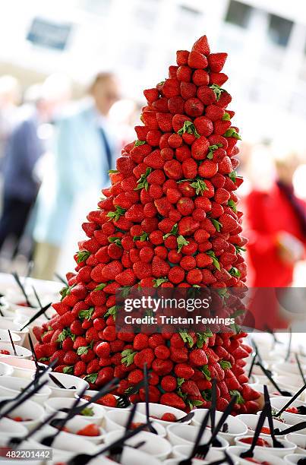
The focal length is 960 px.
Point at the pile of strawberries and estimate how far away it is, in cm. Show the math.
Pixel: (162, 248)
Edge pixels: (134, 400), (204, 36)
Apparent size = sqrt((204 - 134)^2 + (400 - 36)^2) = 371 px
Physical size: about 72.4 cm
Depth = focal length * physical size / apparent size = 960 * 72.4 / 371 = 187.3 cm
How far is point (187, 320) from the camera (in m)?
1.857
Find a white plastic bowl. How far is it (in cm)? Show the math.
Pixel: (149, 446)
Edge pixels: (106, 434), (171, 450)
Apparent size = sqrt((171 - 106)^2 + (450 - 434)^2) = 67 px
Physical size: about 11.5 cm
Depth = focal length * physical size / apparent size = 960 * 11.5 / 67 = 164.8 cm
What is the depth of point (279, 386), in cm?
205.9
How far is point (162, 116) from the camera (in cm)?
188.3
